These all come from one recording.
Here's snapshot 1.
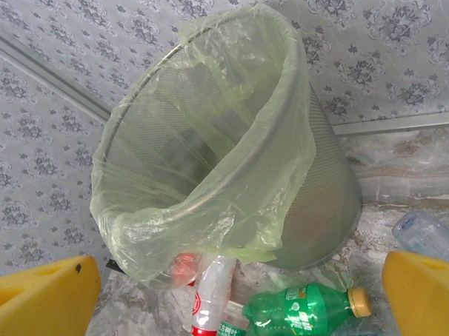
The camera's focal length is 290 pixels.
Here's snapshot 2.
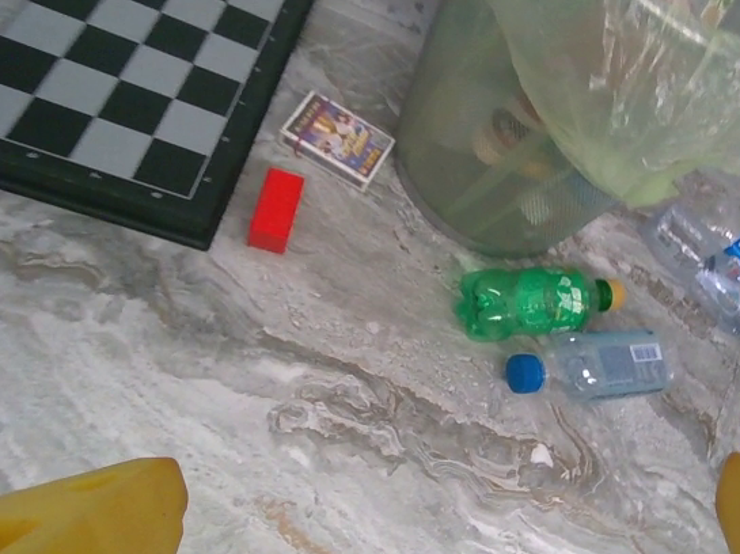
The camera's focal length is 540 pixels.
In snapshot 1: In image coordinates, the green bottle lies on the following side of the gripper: right.
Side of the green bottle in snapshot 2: right.
